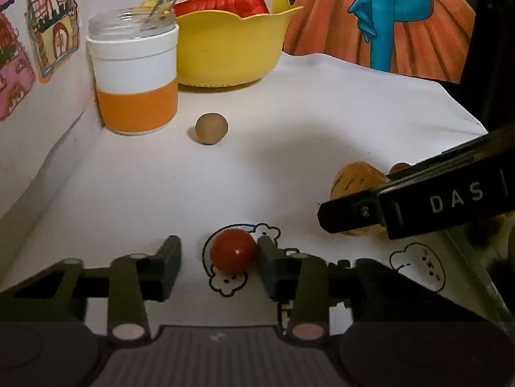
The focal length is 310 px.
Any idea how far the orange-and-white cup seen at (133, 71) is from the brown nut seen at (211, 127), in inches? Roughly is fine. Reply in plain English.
Somewhere around 3 inches.
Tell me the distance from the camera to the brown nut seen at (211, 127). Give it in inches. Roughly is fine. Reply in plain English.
Roughly 10 inches from the viewpoint.
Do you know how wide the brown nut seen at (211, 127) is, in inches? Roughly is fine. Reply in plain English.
I'd put it at 1 inch.
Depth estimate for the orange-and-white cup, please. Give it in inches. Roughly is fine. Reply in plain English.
Around 9 inches.
